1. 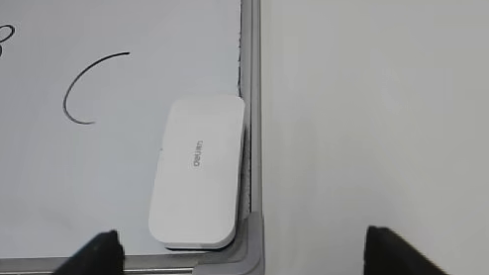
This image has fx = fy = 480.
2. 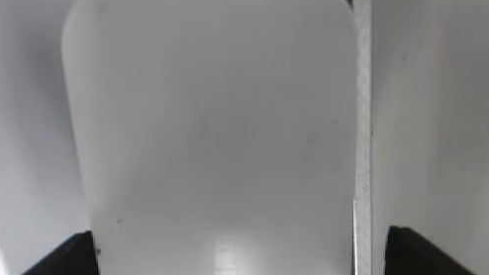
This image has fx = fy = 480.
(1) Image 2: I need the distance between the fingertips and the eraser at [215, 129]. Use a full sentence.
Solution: Measured from the fingertips, the eraser at [215, 129] is 0.037 m away.
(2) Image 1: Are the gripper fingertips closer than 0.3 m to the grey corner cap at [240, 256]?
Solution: Yep
